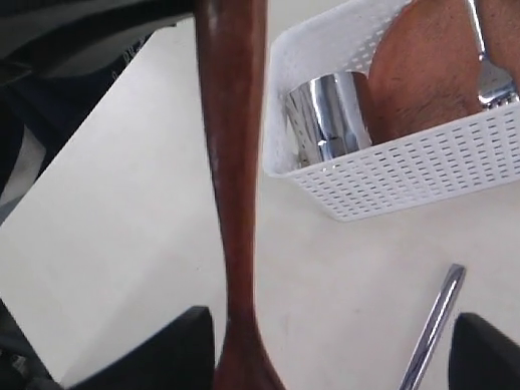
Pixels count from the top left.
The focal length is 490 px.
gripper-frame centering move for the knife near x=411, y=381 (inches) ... 2.3 to the right, 5.4 down
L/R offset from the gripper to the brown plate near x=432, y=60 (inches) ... 3.4 to the right
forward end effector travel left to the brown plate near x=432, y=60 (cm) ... 29.5
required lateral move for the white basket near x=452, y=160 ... right
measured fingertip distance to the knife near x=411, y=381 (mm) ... 221
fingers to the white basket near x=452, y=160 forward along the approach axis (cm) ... 21.5
